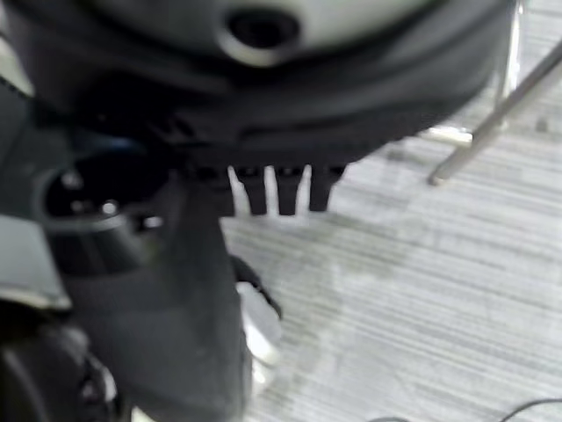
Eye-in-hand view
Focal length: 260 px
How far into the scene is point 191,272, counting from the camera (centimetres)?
It's roughly 7.0 centimetres from the lens.

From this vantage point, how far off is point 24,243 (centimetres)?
Close to 16.2 centimetres.

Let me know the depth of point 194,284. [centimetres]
The camera is 7.2 centimetres from point 194,284.

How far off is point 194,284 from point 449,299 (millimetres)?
approx 603 millimetres

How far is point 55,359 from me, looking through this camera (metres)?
Looks like 0.142 metres.

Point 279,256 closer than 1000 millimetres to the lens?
yes

